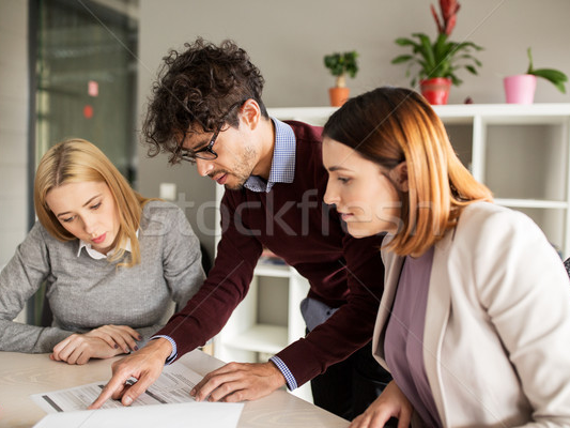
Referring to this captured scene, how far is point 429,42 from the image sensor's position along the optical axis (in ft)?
6.72

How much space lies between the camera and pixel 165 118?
1104 millimetres

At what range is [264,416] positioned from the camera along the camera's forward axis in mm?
809

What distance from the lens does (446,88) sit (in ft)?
6.62

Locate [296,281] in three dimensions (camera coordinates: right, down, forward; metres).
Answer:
(0.06, 0.32, 2.27)

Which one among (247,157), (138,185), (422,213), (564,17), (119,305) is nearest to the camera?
(422,213)

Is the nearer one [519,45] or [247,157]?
[247,157]

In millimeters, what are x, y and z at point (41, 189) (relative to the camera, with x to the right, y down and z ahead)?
(-680, -67, 1336)

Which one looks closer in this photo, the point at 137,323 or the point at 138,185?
the point at 137,323

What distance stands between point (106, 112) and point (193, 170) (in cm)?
86

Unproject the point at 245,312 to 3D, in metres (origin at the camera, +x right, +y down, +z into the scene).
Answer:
(-0.21, 0.53, 2.55)

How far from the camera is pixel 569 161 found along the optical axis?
71.7 inches

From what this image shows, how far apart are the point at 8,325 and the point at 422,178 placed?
1.10m

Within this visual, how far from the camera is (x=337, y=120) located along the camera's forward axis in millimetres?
878

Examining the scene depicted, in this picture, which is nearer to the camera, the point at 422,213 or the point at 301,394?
the point at 422,213

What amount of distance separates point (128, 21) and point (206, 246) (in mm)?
1600

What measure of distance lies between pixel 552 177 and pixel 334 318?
1.60m

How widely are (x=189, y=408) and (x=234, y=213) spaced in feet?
2.02

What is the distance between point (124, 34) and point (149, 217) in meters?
2.09

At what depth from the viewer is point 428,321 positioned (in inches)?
28.9

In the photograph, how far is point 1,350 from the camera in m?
1.18

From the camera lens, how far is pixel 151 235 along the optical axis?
1460mm

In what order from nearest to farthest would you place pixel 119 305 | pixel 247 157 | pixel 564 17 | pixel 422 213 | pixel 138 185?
pixel 422 213, pixel 247 157, pixel 119 305, pixel 564 17, pixel 138 185
